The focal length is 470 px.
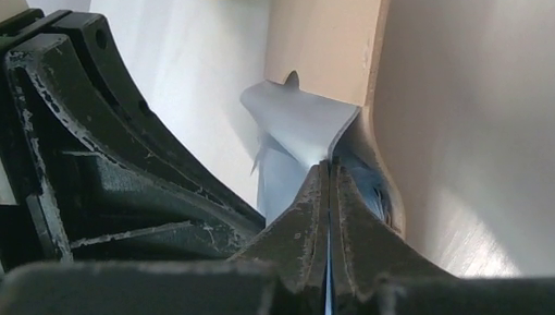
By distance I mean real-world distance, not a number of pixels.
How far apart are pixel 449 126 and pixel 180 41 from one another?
24.4 cm

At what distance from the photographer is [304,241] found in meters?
0.088

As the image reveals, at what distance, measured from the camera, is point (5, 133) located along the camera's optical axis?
0.511 ft

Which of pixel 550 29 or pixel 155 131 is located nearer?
pixel 550 29

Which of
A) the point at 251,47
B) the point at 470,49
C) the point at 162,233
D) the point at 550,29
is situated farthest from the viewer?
the point at 251,47

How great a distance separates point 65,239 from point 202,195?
2.00 inches

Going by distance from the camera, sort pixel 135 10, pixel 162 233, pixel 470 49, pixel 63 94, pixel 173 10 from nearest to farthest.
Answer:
pixel 470 49 < pixel 63 94 < pixel 162 233 < pixel 173 10 < pixel 135 10

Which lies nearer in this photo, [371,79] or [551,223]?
[551,223]

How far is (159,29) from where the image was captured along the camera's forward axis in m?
0.378

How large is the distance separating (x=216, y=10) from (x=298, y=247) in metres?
0.234

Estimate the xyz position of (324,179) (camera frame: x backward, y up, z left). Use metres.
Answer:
(-0.129, -0.006, -0.013)

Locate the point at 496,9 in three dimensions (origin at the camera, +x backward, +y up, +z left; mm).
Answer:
(-128, 43, -64)

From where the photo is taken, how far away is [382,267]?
7.4 centimetres

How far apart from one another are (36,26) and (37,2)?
526 millimetres

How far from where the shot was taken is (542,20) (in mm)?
116

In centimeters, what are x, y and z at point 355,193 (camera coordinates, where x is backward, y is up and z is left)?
(-11.6, -0.9, -2.0)

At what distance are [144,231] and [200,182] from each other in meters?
0.028

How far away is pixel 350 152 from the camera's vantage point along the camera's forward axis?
0.150m

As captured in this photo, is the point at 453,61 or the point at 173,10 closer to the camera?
the point at 453,61

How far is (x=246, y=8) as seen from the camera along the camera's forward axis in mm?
257

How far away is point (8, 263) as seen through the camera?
0.178 m

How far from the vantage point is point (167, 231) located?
0.193 metres

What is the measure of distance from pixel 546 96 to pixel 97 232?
0.539 ft
